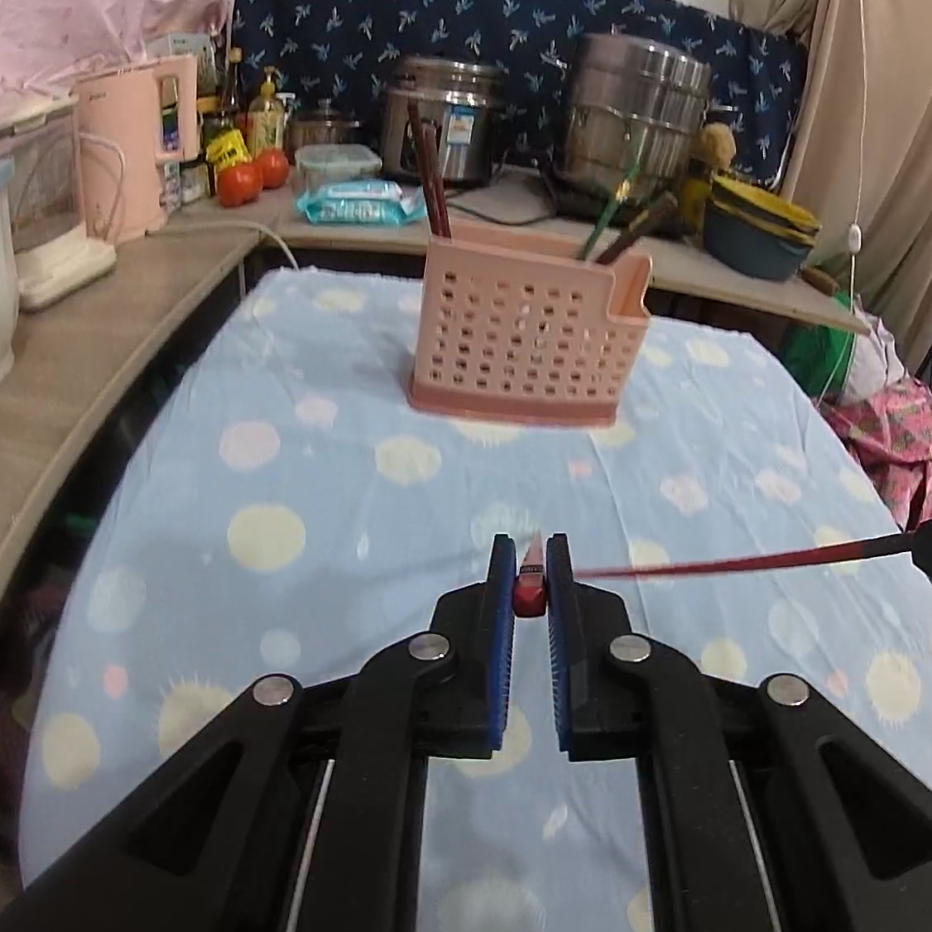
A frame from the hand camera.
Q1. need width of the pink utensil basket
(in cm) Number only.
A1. 17.9

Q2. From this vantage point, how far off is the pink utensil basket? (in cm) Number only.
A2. 38.0

